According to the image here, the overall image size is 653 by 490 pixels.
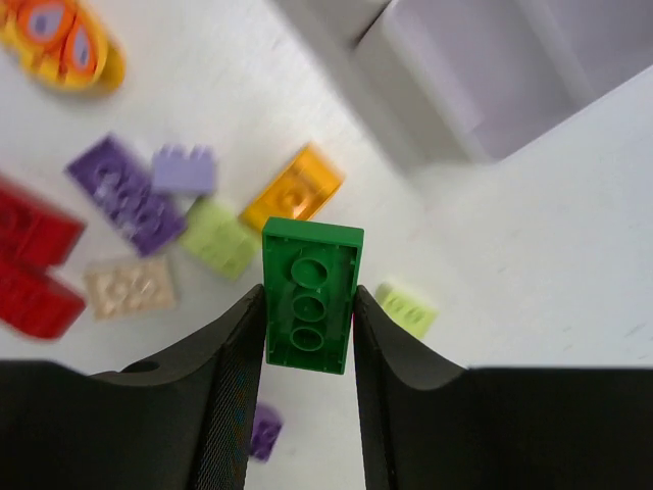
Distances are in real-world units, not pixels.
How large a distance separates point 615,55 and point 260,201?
0.633 ft

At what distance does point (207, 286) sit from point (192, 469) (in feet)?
0.642

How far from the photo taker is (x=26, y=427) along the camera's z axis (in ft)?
0.115

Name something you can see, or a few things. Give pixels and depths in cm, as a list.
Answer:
- purple brick [123, 195]: 22.2 cm
- green lego [311, 296]: 13.9 cm
- orange brick [294, 188]: 24.0 cm

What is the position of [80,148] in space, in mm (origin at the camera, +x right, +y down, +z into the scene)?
(-144, -60, 231)

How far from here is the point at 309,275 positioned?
138 mm

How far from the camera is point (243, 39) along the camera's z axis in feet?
0.772

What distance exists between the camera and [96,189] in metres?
0.220

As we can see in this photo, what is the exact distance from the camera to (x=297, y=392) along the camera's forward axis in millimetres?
287

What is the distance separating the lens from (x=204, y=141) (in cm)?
24.3

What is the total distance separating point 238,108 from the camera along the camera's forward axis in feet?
0.795

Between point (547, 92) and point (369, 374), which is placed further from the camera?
point (547, 92)

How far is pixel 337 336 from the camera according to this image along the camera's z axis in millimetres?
154

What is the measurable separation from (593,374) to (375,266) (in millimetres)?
245

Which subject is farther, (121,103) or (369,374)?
(121,103)

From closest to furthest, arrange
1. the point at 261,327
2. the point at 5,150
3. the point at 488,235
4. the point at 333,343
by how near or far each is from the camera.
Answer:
the point at 261,327, the point at 333,343, the point at 5,150, the point at 488,235

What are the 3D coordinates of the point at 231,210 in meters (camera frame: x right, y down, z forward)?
(-0.061, -0.025, 0.253)

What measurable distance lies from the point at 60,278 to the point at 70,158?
72 millimetres
